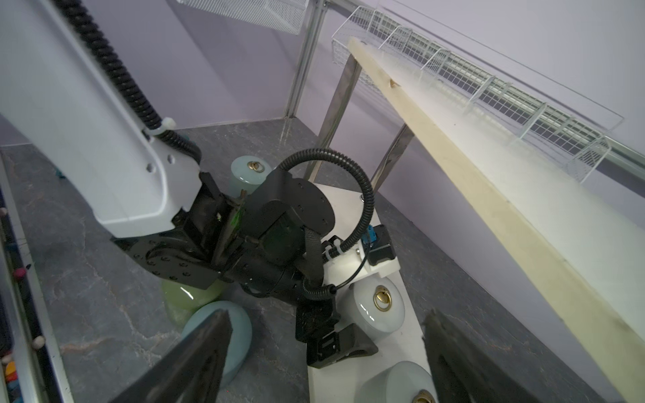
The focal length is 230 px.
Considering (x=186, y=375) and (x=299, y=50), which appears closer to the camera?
(x=186, y=375)

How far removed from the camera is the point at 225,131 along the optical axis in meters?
0.654

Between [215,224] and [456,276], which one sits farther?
[456,276]

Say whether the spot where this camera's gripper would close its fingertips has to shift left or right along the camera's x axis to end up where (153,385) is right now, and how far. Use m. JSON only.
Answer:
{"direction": "left", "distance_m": 0.046}

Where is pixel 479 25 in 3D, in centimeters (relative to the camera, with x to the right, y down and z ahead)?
(33.2, -34.2, 48.4)

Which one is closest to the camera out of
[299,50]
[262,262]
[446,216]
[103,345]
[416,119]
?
[416,119]

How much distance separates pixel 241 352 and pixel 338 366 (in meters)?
0.128

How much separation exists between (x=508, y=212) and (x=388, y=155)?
1.301ft

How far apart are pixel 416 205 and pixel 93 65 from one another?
2.259 feet

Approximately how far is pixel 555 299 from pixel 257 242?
18.2cm

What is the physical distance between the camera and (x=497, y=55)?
48.0 centimetres

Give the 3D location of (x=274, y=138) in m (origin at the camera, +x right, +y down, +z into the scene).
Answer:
(-0.161, -0.173, 0.730)

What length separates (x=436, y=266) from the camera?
2.001 ft

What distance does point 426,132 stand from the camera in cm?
16.5

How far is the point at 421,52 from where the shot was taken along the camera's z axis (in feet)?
1.852

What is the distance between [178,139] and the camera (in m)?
0.162

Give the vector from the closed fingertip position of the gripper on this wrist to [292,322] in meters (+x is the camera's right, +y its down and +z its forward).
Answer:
(-0.054, 0.145, 0.280)

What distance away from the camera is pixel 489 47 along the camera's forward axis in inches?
19.04

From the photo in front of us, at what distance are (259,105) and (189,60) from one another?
0.246 meters

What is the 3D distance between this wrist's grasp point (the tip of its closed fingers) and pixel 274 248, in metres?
0.110

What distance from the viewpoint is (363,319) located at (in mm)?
273

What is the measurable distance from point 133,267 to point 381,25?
0.719 meters

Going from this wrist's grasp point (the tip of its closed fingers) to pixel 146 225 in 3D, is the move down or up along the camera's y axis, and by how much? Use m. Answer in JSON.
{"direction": "up", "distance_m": 0.032}

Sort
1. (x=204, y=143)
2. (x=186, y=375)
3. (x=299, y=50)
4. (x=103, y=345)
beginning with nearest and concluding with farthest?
(x=186, y=375)
(x=103, y=345)
(x=204, y=143)
(x=299, y=50)

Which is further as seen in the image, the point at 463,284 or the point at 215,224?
the point at 463,284

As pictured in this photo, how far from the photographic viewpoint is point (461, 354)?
6.8 cm

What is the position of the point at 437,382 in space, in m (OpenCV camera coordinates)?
(0.041, 0.063, 0.082)
